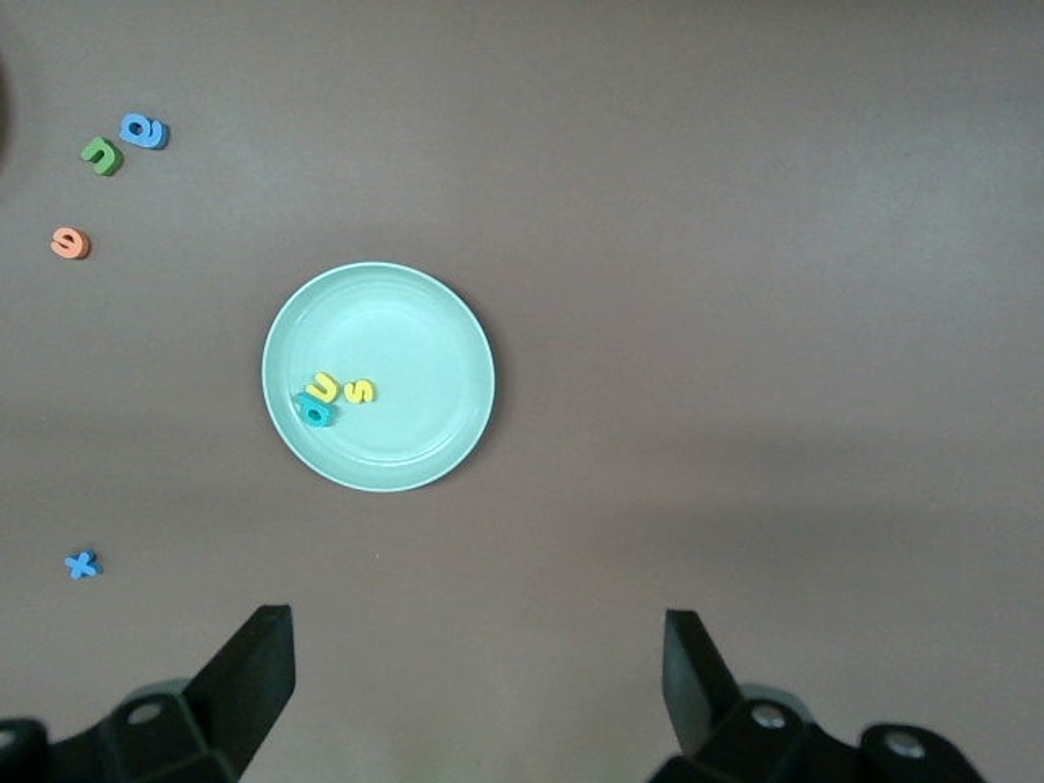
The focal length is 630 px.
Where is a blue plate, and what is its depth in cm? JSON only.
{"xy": [379, 322], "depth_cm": 55.1}
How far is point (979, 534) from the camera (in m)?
0.59
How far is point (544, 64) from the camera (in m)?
0.52
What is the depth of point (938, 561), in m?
0.59
